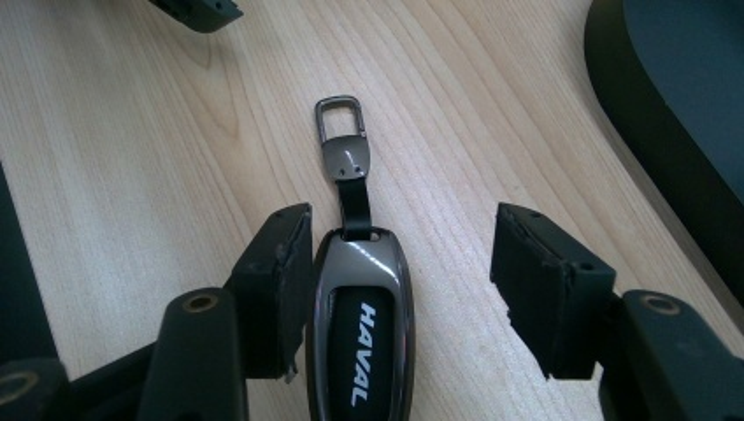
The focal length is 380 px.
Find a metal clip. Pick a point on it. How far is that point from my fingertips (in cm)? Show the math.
Where the fingertips would meet: at (401, 232), depth ≈ 11.2 cm
Metal clip: at (344, 148), depth ≈ 16.7 cm
Forward = object depth - fingertip depth = 16.7 - 11.2 = 5.5 cm
Right of the fingertips ≈ -2.0 cm
Down from the fingertips ≈ -3.4 cm
Total distance = √(forward² + right² + down²) = √(5.5² + (-2.0)² + (-3.4)²) = 6.8 cm
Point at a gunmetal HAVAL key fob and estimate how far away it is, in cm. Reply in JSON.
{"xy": [360, 348], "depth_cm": 14.7}
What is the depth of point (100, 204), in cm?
16.7
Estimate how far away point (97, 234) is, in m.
0.164
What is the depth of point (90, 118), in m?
0.176
